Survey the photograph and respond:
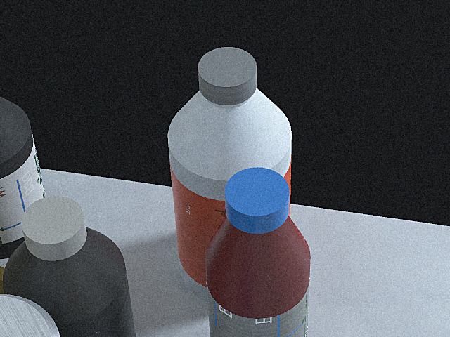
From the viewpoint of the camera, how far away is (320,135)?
3.941 ft

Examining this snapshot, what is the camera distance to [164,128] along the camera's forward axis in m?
1.244

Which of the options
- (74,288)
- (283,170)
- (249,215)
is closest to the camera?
(249,215)

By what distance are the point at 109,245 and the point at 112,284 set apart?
0.074 ft

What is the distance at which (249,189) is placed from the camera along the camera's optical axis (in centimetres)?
53.9

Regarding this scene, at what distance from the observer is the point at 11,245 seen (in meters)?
0.713

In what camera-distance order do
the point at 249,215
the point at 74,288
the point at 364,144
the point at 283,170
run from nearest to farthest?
the point at 249,215 → the point at 74,288 → the point at 283,170 → the point at 364,144

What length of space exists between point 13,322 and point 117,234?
19.6cm

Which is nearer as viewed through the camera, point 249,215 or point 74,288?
point 249,215

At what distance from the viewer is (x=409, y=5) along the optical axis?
41.41 inches

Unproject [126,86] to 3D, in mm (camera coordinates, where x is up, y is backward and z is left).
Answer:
(85, -1208, 103)

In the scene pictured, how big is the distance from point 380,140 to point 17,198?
576mm

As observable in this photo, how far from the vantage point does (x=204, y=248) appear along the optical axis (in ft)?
2.149

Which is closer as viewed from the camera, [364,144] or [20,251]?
[20,251]

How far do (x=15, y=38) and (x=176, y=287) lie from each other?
56.1 centimetres

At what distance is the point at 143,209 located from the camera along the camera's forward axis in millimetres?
745

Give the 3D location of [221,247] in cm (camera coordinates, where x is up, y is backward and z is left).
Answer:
(-3.8, -55.7, 0.2)

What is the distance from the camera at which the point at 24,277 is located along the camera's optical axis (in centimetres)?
56.8

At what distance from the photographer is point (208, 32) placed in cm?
112.8

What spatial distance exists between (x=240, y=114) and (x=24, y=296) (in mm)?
143

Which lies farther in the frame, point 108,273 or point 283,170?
point 283,170

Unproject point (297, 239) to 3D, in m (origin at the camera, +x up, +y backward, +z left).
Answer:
(-0.035, -0.560, -0.035)

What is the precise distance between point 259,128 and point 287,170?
39 mm
